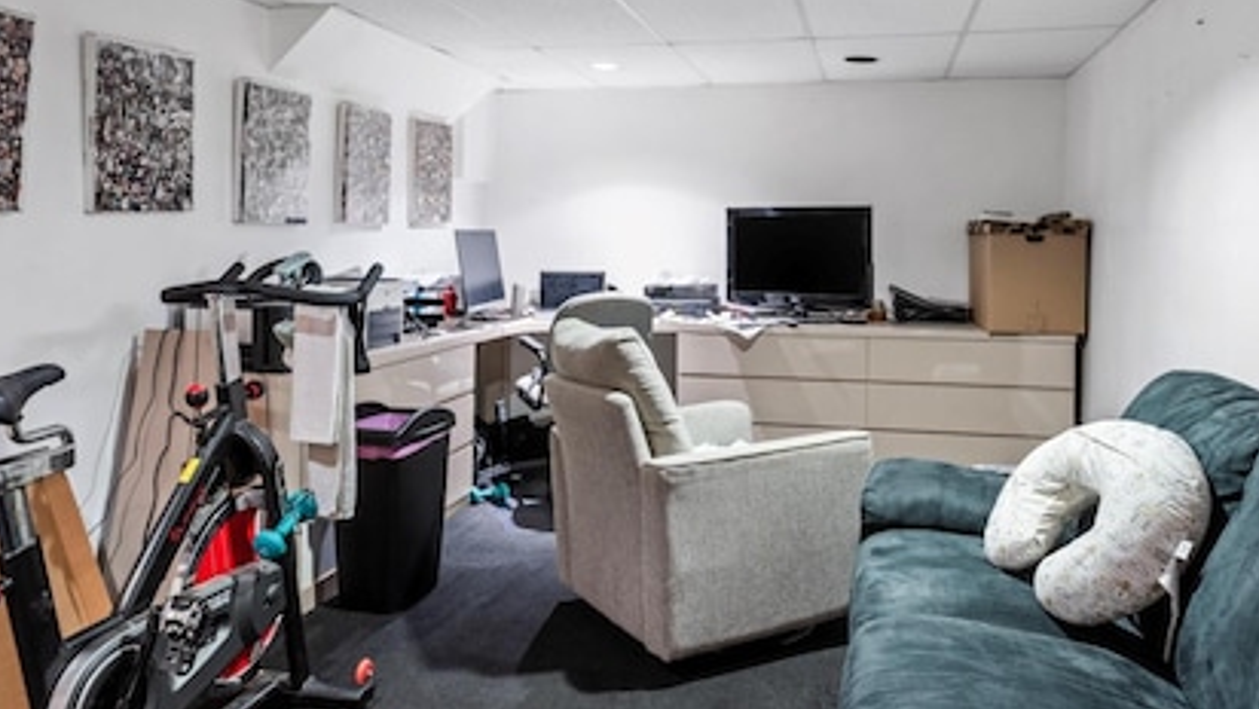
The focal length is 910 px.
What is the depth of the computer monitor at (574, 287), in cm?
546.5
